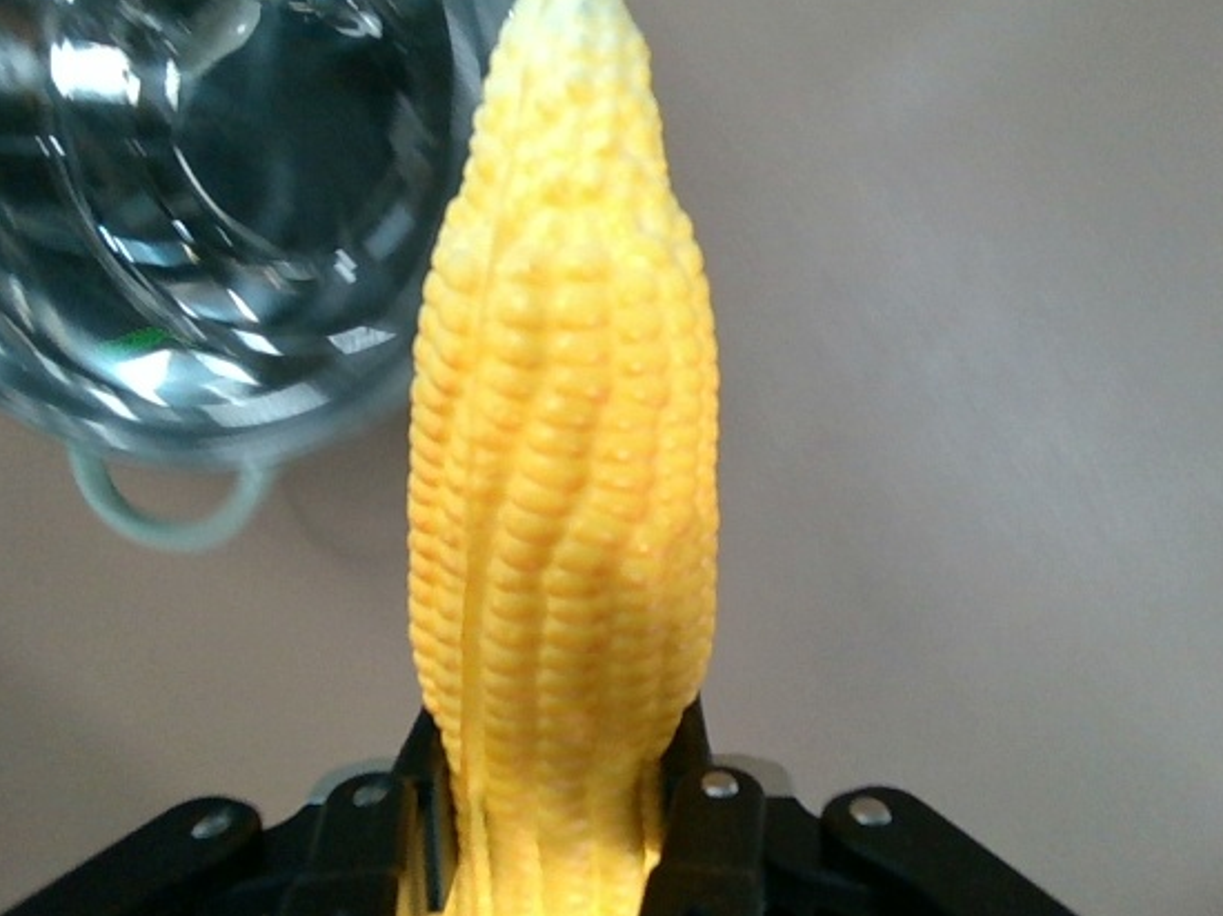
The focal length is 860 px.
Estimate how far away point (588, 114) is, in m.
0.10
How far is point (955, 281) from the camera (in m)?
0.38
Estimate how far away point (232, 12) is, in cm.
34.9
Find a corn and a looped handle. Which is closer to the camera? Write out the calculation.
Corn: at (561, 503), depth ≈ 10.5 cm
Looped handle: at (185, 536), depth ≈ 45.3 cm
Compare the depths: 10.5 < 45.3
Answer: corn
